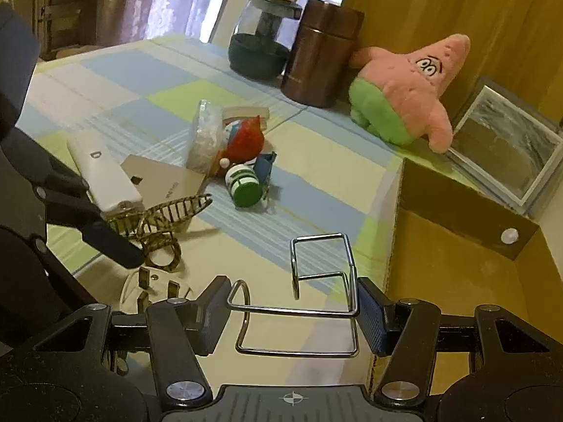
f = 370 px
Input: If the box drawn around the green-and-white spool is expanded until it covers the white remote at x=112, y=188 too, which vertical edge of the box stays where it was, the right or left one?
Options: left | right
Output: right
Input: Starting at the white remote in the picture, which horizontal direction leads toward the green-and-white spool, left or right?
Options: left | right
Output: right
